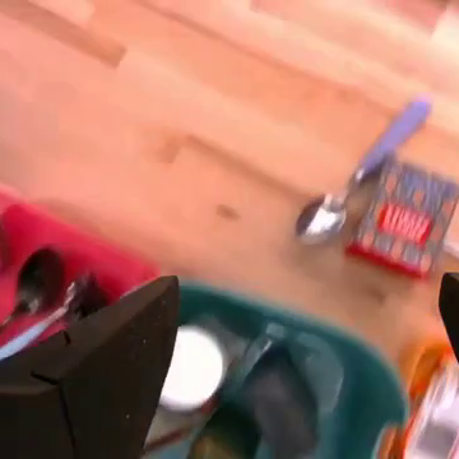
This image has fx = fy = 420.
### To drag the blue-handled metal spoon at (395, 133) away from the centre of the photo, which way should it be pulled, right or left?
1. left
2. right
2

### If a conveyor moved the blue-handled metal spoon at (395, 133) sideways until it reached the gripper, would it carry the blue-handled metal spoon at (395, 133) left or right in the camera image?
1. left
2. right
1

